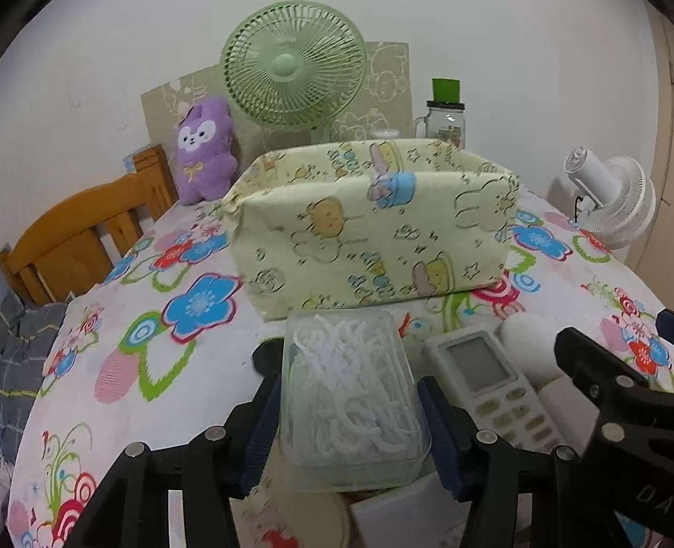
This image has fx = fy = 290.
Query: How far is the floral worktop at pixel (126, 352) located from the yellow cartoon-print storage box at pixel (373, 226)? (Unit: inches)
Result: Approx. 9.3 in
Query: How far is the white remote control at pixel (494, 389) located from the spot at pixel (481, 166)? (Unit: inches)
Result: Approx. 6.8 in
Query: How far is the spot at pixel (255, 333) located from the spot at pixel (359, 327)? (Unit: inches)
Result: Approx. 3.9 in
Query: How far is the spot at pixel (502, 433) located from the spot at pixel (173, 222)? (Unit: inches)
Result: Approx. 21.4 in
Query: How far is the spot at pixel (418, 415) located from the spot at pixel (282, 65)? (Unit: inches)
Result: Approx. 16.4 in
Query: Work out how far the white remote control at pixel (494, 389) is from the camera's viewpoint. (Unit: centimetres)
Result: Approx. 12.4 cm
